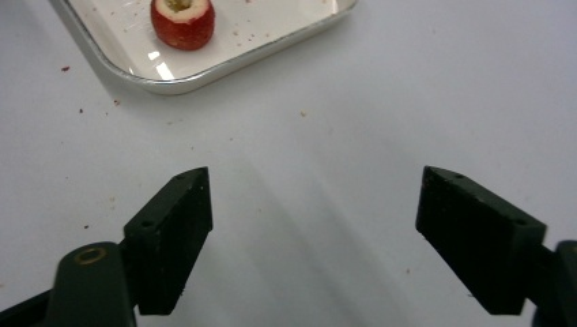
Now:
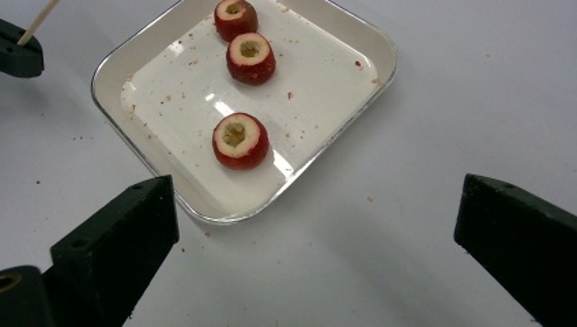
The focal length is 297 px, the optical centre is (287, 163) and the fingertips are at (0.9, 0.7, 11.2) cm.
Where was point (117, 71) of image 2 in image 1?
out of view
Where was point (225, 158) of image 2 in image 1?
[161, 20]
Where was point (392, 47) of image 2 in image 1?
out of view
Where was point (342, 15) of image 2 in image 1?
out of view
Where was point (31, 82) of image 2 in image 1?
out of view
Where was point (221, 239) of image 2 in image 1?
[132, 110]
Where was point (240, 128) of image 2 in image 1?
[187, 1]
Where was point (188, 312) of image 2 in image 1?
[67, 175]
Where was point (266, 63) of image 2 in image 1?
out of view
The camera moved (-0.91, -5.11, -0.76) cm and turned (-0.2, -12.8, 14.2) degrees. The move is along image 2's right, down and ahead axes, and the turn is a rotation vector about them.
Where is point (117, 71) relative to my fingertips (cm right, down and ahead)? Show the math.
Same point in image 1: out of view, so can't triangulate
Depth by eye: about 19.7 cm
Right of the camera = (x - centre x) * depth / focal length = (117 - 287) * 19.7 / 297 = -11.3 cm
Down from the camera = (y - centre y) * depth / focal length = (71 - 163) * 19.7 / 297 = -6.1 cm
From the fingertips = (right, down, depth) - fingertips = (-11.3, -6.1, 19.7) - (0.9, 0.7, 11.2) = (-12.2, -6.8, 8.5) cm
Would the fingertips close on that exact spot? no
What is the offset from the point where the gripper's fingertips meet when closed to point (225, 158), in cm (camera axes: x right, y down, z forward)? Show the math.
Same point in image 1: (161, 20)
Lens distortion: small
Corrected for the turn = (161, 20) rotated by (0.2, 12.8, -14.2) degrees = (205, 54)
Parallax in y = 54 - 158 = -104 px
Pixels from centre = 54 - 163 = -109 px
Depth = (focal length * move down - pixels from centre * move ahead) / parallax = (297 * (-5.11) - (-109) * (-0.76)) / (-104) = (-1517.67 - 82.84) / (-104) = -1600.51 / (-104) = 15.4 cm
Right of the camera = (x - centre x) * depth / focal length = (225 - 287) * 15.4 / 297 = -3.2 cm
Down from the camera = (y - centre y) * depth / focal length = (158 - 163) * 15.4 / 297 = -0.3 cm
From the fingertips = (right, down, depth) - fingertips = (-3.2, -0.3, 15.4) - (0.9, 0.7, 11.2) = (-4.1, -1.0, 4.2) cm
Would the fingertips close on that exact spot? no
